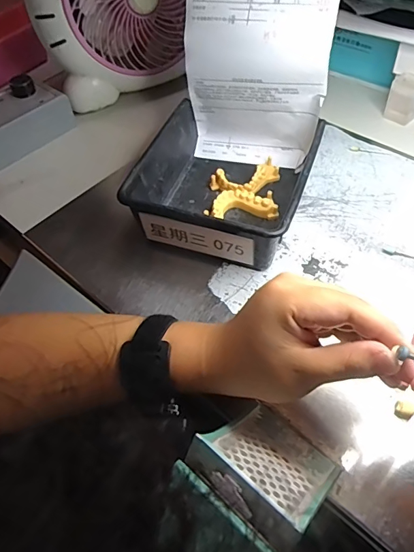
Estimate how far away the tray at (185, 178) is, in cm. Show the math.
Opposite edges: (138, 159), (298, 204)
True size ≈ 17.4 cm
Size in pixels = sqrt((298 - 138)^2 + (204 - 159)^2) = 166 px
Focal length ≈ 430 px
Distance from the camera = focal length * true size / size in pixels = 430 * 17.4 / 166 = 45.1 cm
